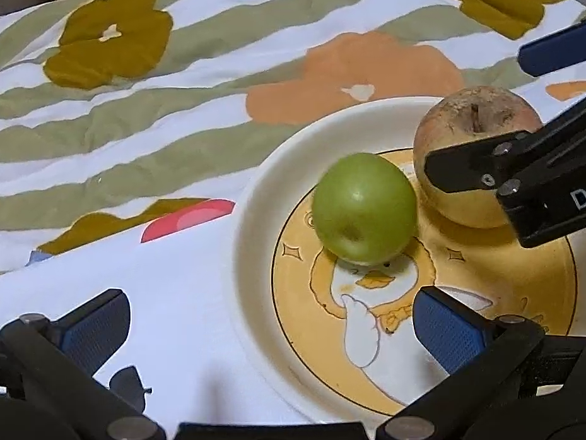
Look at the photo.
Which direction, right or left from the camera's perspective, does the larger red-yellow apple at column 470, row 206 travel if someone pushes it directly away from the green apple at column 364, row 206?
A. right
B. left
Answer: A
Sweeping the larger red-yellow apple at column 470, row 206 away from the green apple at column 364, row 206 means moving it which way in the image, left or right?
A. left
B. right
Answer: B
